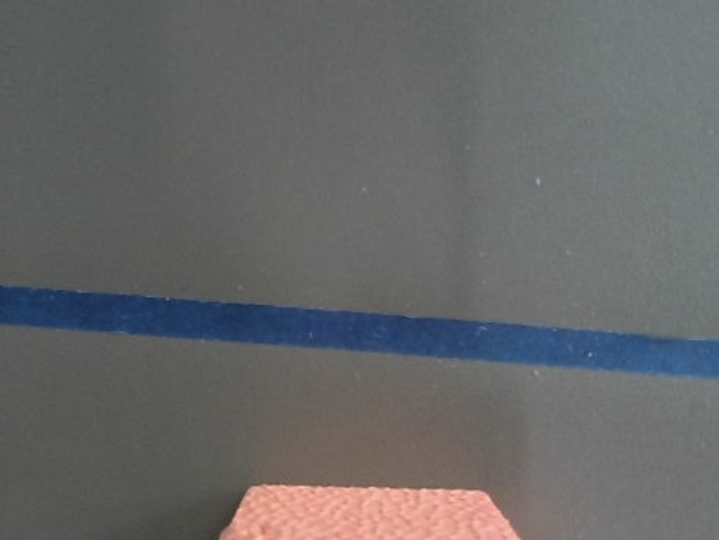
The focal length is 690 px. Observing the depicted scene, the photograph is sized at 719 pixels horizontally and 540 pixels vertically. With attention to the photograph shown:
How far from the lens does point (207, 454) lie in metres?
0.170

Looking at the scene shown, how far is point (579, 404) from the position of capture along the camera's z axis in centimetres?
17.3

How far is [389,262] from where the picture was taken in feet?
0.569

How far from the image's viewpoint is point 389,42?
0.176 meters

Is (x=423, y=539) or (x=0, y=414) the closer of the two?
(x=423, y=539)

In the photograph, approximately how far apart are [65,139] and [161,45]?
3.4cm

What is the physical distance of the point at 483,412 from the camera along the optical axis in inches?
6.77

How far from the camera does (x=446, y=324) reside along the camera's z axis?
0.173m

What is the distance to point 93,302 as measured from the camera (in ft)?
0.562

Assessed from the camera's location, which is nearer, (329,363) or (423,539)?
(423,539)

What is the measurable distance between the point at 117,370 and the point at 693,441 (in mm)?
146

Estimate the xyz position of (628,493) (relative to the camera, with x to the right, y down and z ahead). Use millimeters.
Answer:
(67, 56, 172)

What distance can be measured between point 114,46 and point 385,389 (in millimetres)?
110

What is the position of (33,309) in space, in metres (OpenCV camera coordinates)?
(-0.082, 0.010, 0.171)

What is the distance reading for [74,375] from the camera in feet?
0.559

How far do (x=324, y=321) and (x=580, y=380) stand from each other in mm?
66

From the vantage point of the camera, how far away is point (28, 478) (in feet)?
0.554

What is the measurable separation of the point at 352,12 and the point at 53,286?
4.02 inches

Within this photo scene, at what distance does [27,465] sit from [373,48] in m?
0.137

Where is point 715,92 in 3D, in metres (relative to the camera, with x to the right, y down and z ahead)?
(0.089, -0.045, 0.177)

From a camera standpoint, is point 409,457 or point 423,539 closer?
point 423,539
